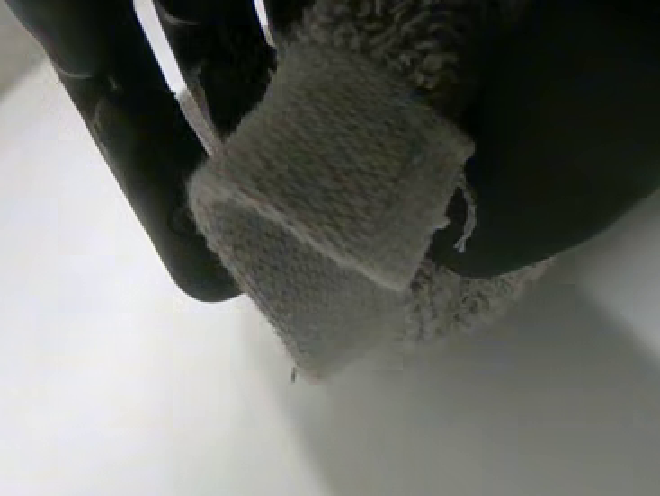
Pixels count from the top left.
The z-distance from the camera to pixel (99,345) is 31.3 centimeters.
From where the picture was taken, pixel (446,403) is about 18.8 centimeters away.
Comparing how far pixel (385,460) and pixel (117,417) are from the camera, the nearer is pixel (385,460).
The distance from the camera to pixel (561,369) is 17.4 centimeters.
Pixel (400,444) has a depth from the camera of 18.9 centimeters.
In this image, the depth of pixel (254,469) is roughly 21.6 centimeters.
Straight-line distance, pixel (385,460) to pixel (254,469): 4.8 centimeters.
